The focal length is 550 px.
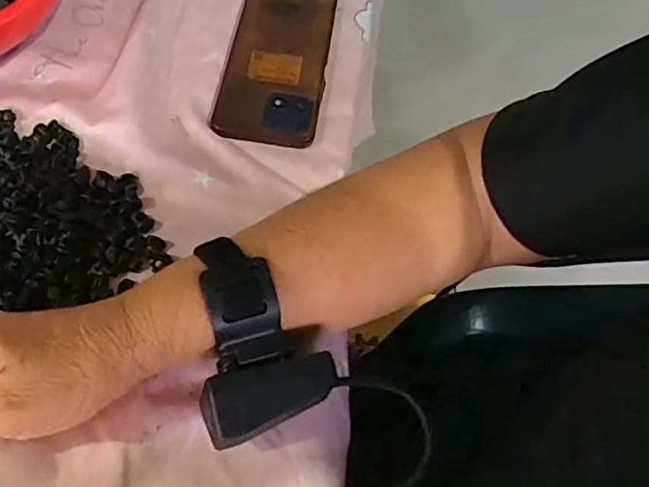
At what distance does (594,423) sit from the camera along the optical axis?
13.47 inches

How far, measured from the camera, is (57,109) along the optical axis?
1.226 ft

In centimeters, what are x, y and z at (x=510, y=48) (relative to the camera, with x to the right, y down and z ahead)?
(49.9, -54.3, 159.2)

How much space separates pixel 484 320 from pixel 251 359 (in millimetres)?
165

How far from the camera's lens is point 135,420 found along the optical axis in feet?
0.96

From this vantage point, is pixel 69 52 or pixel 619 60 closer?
pixel 619 60

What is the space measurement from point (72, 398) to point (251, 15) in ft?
1.10

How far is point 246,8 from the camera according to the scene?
44.8 cm

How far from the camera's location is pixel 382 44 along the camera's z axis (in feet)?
5.04

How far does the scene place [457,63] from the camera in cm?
161.8

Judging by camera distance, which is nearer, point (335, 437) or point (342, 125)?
point (335, 437)

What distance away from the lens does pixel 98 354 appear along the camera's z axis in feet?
0.81

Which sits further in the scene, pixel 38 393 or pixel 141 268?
pixel 141 268

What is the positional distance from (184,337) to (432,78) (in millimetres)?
1515

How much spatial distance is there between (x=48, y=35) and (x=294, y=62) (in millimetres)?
200

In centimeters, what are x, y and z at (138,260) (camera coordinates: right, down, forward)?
(-11.9, 1.1, 33.7)

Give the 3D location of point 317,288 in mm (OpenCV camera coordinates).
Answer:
(-5, 23, 299)

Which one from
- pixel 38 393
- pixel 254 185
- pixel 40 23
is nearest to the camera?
pixel 38 393

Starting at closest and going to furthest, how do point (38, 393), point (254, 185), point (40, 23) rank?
point (38, 393)
point (254, 185)
point (40, 23)

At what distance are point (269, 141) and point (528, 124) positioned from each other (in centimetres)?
16.6

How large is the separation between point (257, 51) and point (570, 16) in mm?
1367

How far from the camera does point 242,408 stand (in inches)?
10.79

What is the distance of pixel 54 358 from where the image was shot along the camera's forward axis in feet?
0.78
